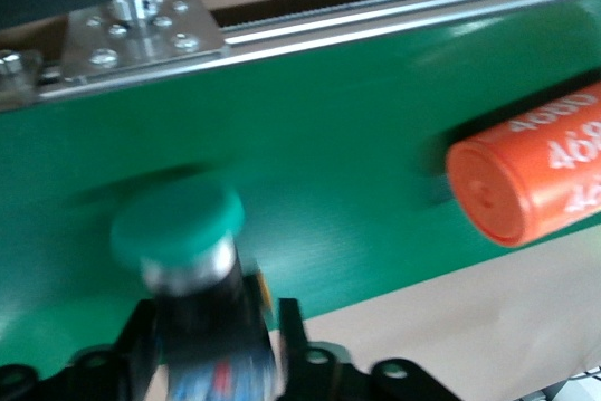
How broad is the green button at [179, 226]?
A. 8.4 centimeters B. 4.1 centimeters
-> B
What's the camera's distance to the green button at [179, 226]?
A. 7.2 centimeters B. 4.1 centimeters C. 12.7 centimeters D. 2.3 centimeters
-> C
